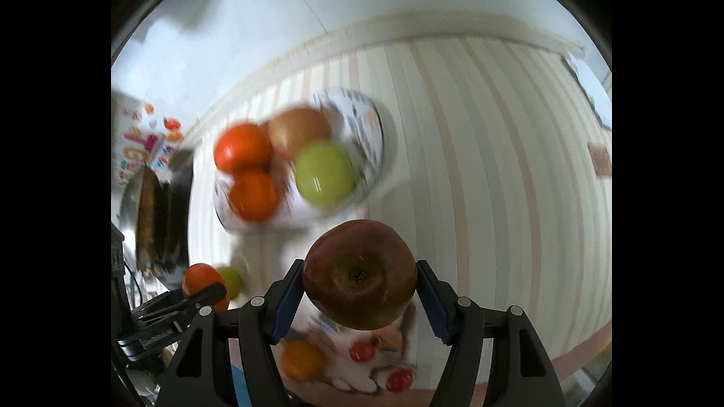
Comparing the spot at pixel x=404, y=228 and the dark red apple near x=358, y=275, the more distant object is the spot at pixel x=404, y=228.
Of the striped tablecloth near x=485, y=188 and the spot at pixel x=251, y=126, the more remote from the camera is the spot at pixel x=251, y=126.
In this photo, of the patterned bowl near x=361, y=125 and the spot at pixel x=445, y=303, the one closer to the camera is the spot at pixel x=445, y=303.
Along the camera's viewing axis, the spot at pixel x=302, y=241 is 21.5 centimeters out.
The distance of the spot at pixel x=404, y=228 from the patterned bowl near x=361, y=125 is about 11.6 centimeters.
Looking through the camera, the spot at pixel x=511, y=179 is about 14.8 centimeters away.
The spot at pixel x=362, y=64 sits 22.2 centimeters from the camera.
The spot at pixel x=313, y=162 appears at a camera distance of 15.2 centimeters.
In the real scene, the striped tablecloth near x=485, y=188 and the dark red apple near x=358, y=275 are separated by 15.1 centimeters, point to point.
